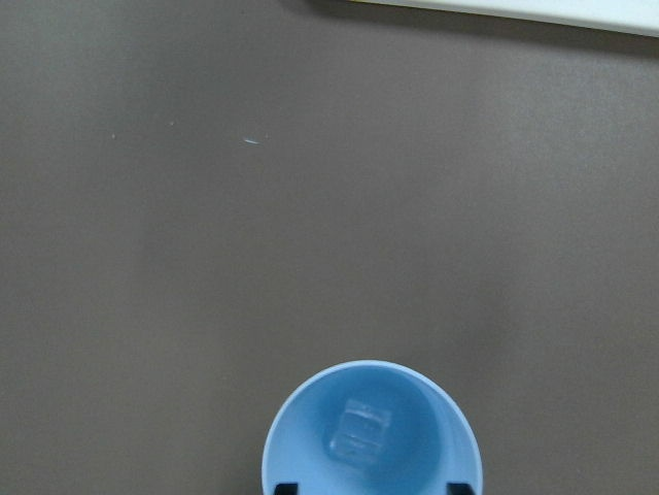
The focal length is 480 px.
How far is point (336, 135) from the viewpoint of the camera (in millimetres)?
278

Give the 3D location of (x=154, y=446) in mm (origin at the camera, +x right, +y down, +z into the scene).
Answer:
(-95, 108, 257)

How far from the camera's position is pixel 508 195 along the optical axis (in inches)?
10.25

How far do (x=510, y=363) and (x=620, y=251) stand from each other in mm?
83

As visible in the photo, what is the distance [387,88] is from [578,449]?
0.22m

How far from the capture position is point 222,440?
25.4cm

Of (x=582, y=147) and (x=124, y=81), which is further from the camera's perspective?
(x=124, y=81)

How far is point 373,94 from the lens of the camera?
0.28 metres

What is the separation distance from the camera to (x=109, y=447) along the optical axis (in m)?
0.26

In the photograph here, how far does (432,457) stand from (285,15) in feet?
0.86

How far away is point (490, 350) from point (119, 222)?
0.729 ft

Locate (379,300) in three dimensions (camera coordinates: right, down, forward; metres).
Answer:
(0.026, 0.030, 0.258)

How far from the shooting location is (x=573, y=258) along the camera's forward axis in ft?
0.82

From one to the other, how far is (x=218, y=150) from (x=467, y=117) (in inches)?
5.76

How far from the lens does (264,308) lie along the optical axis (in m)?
0.26

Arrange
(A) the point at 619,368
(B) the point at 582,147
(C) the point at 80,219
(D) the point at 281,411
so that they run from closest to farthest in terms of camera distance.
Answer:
1. (D) the point at 281,411
2. (A) the point at 619,368
3. (B) the point at 582,147
4. (C) the point at 80,219

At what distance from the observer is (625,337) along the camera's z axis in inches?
9.49

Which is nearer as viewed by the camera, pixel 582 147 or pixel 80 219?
pixel 582 147

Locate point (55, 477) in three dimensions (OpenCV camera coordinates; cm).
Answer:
(-15.1, 12.7, 26.0)

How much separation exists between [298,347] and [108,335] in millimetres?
110

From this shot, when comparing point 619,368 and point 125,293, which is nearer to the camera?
point 619,368

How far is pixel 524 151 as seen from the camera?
0.26m

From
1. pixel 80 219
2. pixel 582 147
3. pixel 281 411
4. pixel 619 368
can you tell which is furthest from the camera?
pixel 80 219
